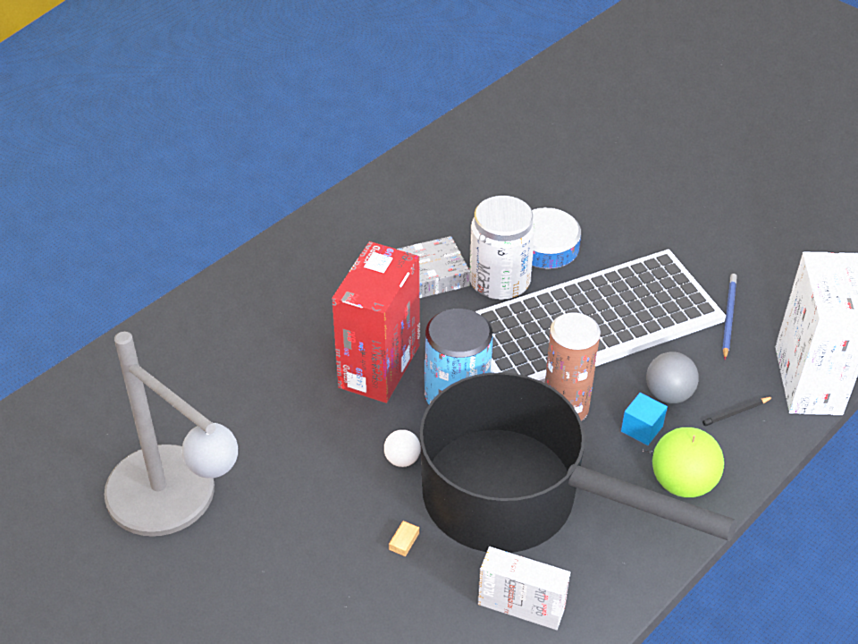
Input: Would you say the can at (456, 349) lies more than 1 m from where the camera is? Write 1 for yes and 0 for no.
Output: 1
Input: Would you say the ball at (672, 377) lies more than 3 m from where the camera is? Write 1 for yes and 0 for no.
Output: 0
Input: Would you say the pencil at (729, 315) lies more than 0.7 m from where the camera is? Write 1 for yes and 0 for no.
Output: 1
